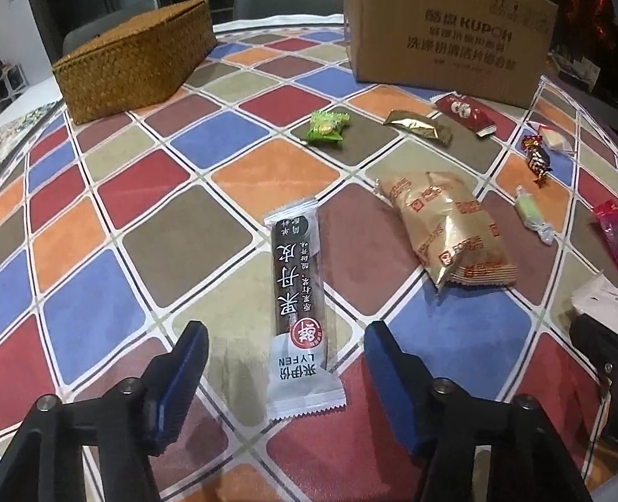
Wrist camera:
in the picture how much farther away the surface at (480,131) is than the surface at (36,245) 5.5 centimetres
in the picture how much farther away the surface at (377,418) is than the surface at (186,361) 2.5 centimetres
in the picture how much farther away the surface at (531,154) is than the surface at (461,267) 6.6 centimetres
Estimate how far from the lens the surface at (104,287) is. 15.5 centimetres
Calculate the distance from the surface at (186,361) to the surface at (377,418). 8.2 centimetres
